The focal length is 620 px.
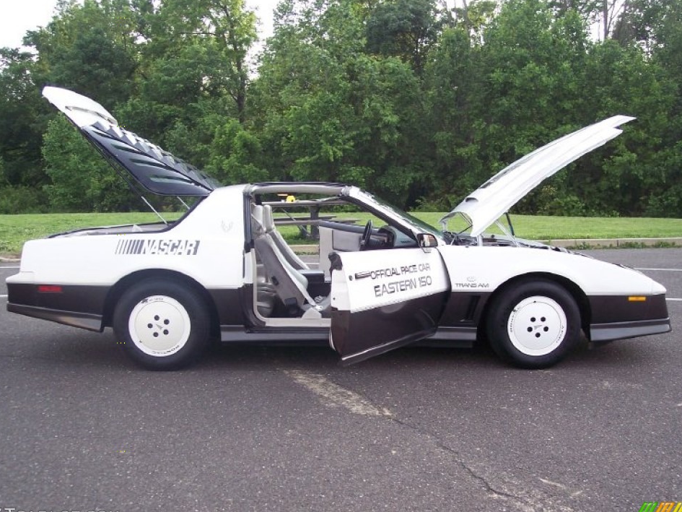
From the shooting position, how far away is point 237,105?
3839cm

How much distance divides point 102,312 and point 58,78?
1651 inches

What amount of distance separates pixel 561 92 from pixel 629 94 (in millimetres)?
3098

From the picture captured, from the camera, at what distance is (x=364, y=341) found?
4111mm

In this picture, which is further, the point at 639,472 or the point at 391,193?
the point at 391,193

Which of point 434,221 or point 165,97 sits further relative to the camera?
point 165,97

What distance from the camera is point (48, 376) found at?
181 inches

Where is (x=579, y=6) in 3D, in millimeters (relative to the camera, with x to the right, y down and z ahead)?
(14212, -14854, 36786)

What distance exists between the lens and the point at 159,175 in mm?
4818

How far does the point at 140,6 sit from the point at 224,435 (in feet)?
157

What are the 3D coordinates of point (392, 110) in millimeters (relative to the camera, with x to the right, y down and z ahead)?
(2590, -7263, 30807)

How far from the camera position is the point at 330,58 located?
31.1m

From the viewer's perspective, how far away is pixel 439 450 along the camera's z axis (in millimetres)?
3346

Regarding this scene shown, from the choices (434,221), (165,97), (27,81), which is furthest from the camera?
(27,81)

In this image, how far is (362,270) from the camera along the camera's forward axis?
409 cm

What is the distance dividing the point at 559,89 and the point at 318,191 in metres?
27.9

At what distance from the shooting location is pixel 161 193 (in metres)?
4.76

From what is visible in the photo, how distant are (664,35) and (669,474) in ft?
112

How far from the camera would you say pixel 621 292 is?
4.59m

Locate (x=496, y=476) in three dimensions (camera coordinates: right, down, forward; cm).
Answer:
(77, 109, 306)

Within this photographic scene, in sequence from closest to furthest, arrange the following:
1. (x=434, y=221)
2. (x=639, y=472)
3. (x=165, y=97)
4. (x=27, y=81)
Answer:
(x=639, y=472) < (x=434, y=221) < (x=165, y=97) < (x=27, y=81)

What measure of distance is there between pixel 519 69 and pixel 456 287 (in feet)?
91.9

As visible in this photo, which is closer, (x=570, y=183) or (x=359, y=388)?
(x=359, y=388)
